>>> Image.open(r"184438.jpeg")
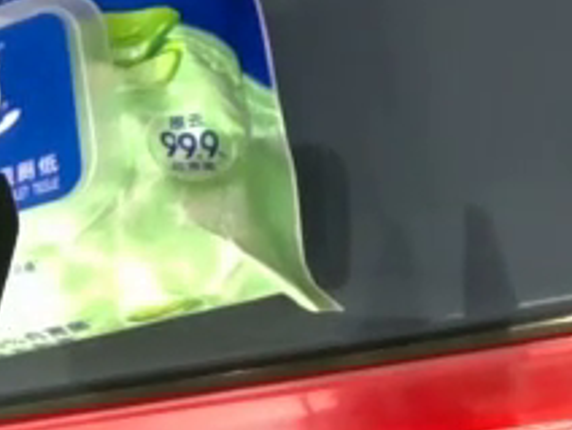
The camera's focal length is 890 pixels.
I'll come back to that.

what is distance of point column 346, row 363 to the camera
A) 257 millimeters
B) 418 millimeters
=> A
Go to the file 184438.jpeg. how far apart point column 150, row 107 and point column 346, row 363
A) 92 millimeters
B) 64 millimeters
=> A
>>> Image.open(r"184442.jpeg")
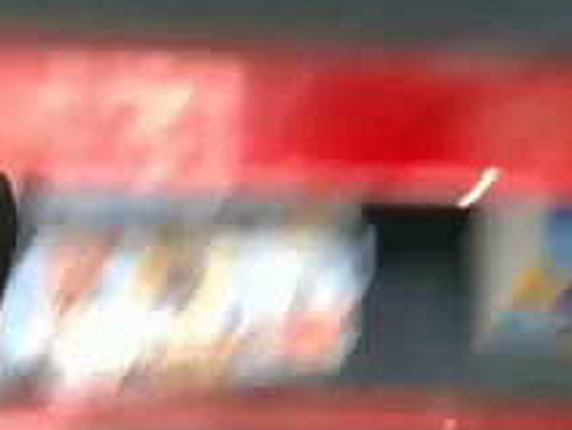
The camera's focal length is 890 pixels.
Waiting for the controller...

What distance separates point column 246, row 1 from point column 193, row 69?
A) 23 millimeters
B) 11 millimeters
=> A
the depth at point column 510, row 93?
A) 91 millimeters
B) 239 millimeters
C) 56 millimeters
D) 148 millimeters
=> B
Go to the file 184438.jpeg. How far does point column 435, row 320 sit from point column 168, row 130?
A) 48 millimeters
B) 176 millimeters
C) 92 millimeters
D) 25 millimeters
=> C
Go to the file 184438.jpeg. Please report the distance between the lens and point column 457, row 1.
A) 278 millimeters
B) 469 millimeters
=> A
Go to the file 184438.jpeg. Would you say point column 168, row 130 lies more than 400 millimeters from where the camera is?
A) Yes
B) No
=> B
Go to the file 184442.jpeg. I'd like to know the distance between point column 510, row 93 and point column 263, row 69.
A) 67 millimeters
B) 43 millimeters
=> A
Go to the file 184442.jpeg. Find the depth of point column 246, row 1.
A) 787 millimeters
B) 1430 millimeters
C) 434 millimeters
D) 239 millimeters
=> D
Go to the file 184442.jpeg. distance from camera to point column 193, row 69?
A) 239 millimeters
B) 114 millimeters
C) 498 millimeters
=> A
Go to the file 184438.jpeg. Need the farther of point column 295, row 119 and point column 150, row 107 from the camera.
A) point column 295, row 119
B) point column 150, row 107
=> A
